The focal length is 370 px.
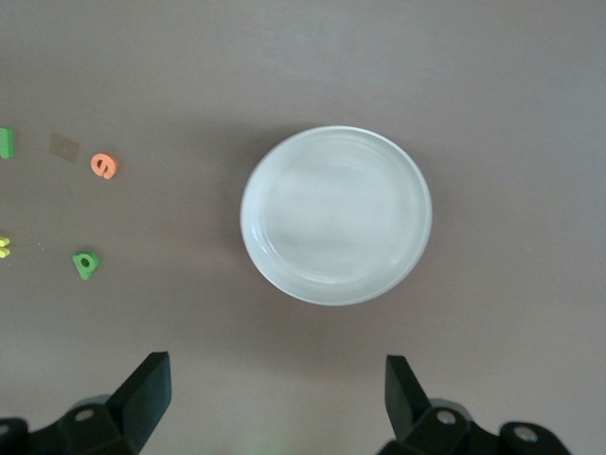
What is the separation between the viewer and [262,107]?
369 millimetres

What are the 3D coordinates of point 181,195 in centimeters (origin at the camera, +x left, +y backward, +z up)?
(13.7, -40.4, 3.7)

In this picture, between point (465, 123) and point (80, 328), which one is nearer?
point (465, 123)

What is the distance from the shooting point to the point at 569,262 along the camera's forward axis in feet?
1.38

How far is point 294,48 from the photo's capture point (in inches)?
13.78

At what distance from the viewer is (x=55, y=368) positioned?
494 mm

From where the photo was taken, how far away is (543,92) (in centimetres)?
35.8

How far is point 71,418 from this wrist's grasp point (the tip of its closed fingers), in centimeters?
8.2

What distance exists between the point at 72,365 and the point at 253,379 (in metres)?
0.25

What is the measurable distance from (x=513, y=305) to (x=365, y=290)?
18.9cm

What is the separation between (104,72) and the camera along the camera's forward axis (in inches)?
14.22

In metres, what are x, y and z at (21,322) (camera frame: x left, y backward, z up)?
(0.368, -0.469, -0.121)

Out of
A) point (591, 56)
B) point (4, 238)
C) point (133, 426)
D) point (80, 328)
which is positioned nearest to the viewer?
point (133, 426)

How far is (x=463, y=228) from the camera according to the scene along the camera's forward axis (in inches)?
16.13

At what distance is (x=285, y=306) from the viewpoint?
450mm

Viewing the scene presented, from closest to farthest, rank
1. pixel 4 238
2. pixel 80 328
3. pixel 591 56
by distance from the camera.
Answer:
pixel 591 56 → pixel 4 238 → pixel 80 328

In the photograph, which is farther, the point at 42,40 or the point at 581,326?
the point at 581,326

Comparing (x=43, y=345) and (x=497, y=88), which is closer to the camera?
(x=497, y=88)

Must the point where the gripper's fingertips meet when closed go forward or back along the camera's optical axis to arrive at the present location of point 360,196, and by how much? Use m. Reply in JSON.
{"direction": "forward", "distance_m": 0.231}

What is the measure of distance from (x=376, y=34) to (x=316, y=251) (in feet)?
0.75

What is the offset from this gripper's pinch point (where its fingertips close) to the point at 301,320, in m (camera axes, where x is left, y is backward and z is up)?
(-0.006, -0.293, -0.055)

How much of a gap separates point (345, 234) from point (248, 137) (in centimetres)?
14.7

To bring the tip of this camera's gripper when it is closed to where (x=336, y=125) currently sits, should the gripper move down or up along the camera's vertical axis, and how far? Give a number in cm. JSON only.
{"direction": "up", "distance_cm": 15.8}

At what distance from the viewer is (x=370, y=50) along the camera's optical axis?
34.9 cm

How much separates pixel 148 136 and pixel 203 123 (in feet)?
0.20

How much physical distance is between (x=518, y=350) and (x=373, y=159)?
314 millimetres

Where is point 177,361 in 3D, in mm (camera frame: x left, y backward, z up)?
(170, -484, -176)
